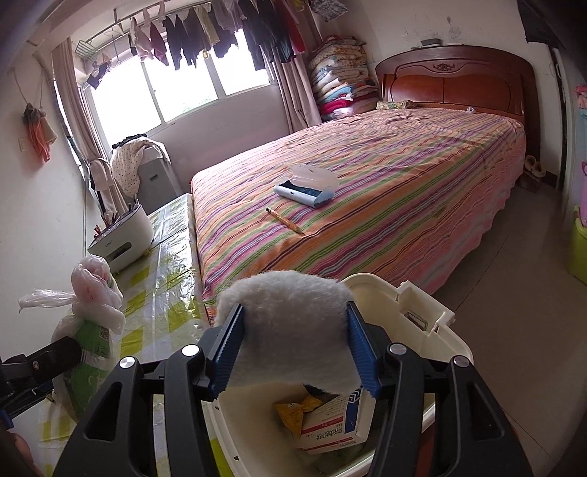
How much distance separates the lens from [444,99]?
49.53 inches

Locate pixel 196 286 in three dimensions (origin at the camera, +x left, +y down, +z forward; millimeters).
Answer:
(163, 62, 354)

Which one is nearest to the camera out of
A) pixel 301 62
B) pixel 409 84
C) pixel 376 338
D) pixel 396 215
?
pixel 376 338

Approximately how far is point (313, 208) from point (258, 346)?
32.7cm

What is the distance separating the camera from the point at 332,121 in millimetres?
1615

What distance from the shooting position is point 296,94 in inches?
91.31

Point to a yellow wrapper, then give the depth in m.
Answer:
(293, 408), 0.234 m

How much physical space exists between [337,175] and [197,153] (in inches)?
95.73

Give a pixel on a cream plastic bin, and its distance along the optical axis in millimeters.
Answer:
[414, 312], 200 millimeters

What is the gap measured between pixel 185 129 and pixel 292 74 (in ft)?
4.80

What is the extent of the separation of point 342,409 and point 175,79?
312.2cm

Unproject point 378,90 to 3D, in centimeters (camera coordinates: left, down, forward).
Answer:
(-97.4, -182.6, 197.2)

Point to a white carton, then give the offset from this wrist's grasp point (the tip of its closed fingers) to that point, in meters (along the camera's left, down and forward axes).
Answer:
(330, 421), offset (-0.042, 0.165, 0.078)

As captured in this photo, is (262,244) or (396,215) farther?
(396,215)

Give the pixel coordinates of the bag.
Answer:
(91,337)

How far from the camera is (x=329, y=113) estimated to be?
2.33 m

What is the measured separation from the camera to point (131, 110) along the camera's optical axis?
1.74 metres

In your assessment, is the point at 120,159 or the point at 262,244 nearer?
the point at 262,244

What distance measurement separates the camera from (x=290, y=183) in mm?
506

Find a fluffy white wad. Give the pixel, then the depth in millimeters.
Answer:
(289,312), 115 millimeters

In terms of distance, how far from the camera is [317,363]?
0.359 ft

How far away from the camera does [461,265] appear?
2.279 ft
